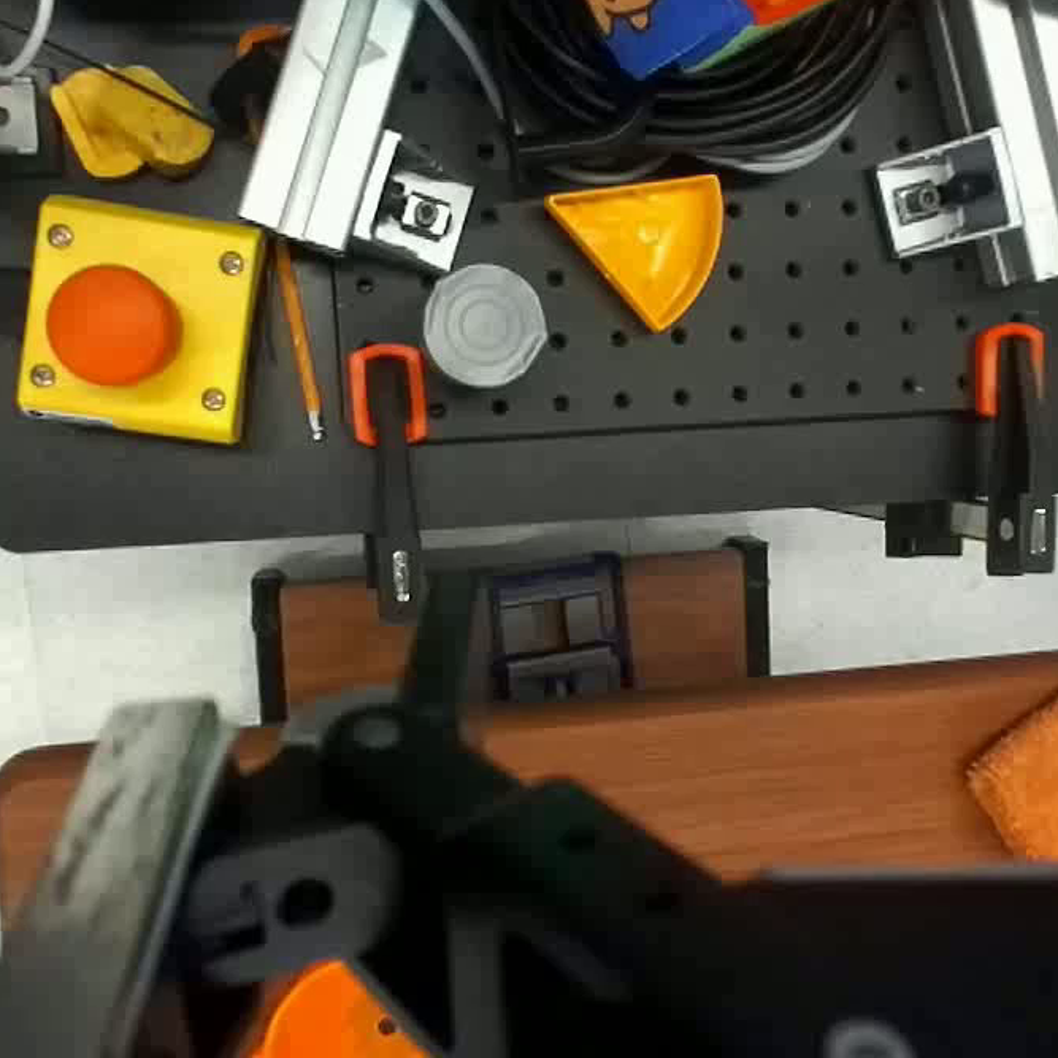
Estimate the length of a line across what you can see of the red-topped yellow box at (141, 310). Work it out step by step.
Actual size ≈ 7.5 cm
Endpoints: (125, 430), (156, 212)
Apparent size = sqrt((156 - 125)^2 + (430 - 212)^2) = 220 px
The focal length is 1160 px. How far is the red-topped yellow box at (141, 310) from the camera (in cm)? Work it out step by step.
Distance = focal length * actual size / apparent size = 1160 * 7.5 / 220 = 39.5 cm
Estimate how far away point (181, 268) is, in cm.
39.6
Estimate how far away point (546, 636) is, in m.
1.18
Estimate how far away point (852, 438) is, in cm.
50.9
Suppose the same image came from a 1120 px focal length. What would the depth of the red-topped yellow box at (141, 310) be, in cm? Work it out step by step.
Distance = focal length * actual size / apparent size = 1120 * 7.5 / 220 = 38.2 cm
